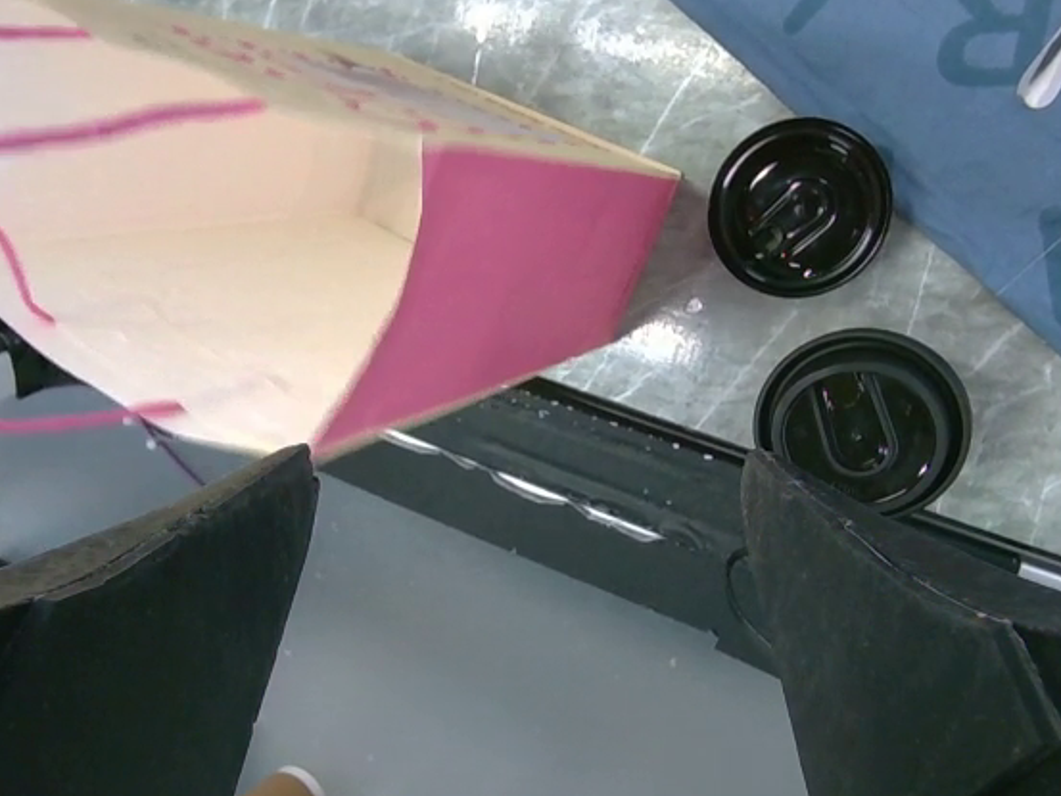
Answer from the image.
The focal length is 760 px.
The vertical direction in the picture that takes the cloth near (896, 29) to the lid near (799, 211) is down.
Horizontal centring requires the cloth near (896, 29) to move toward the left.
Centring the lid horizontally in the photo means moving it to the left.
